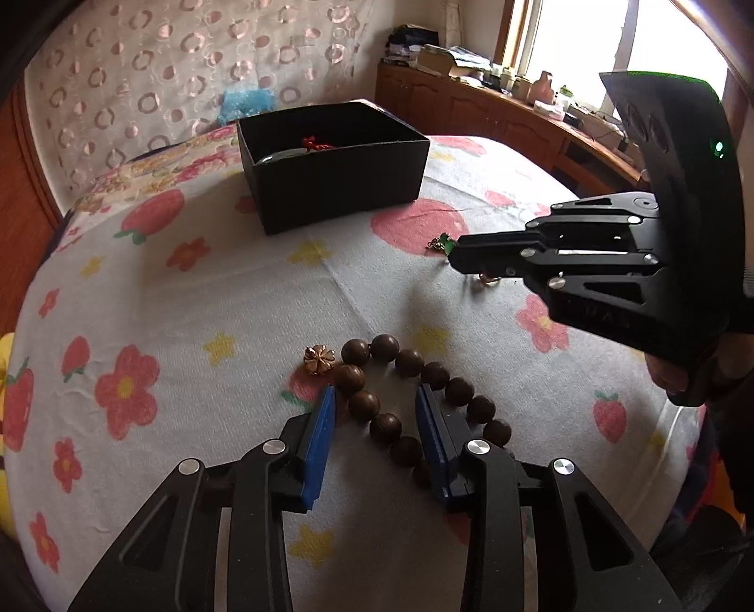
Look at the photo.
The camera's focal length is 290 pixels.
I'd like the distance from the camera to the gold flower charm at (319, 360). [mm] 134 mm from the camera.
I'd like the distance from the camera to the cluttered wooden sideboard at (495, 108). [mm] 1064 mm from the camera.
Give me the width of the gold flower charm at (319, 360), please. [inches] About 0.6 in, judging by the image.
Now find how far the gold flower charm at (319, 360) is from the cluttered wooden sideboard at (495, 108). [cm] Approximately 154.6 cm.
